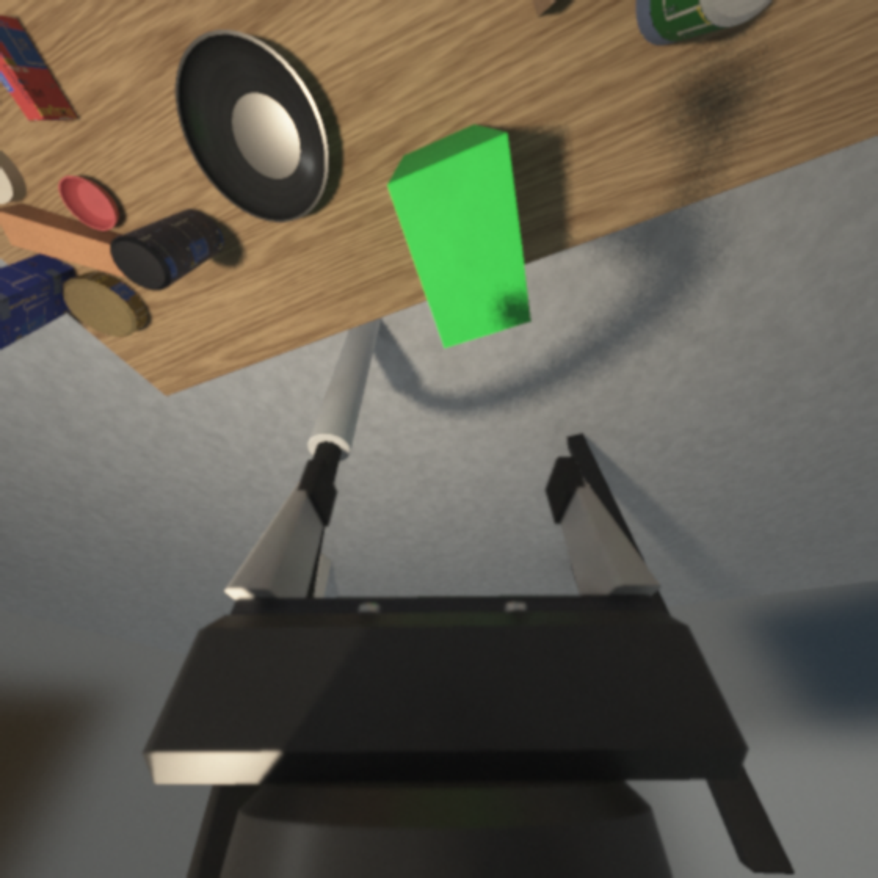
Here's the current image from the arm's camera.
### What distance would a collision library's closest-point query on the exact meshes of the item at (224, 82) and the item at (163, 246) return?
5 centimeters

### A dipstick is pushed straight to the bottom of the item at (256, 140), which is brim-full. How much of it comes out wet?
3 centimeters

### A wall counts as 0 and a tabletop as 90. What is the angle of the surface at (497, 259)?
90°

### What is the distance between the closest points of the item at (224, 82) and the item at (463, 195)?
8 centimeters

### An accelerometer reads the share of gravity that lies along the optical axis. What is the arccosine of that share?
45°

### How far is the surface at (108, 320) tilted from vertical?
90°

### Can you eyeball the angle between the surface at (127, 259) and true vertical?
90°

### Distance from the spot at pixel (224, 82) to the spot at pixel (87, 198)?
24 centimeters

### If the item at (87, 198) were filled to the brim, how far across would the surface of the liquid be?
5 centimeters

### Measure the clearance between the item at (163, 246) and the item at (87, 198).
6 centimeters

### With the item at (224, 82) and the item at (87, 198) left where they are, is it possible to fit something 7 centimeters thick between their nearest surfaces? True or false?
True

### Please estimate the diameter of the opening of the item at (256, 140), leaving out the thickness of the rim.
14 centimeters

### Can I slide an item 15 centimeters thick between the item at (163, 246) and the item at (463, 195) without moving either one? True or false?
True

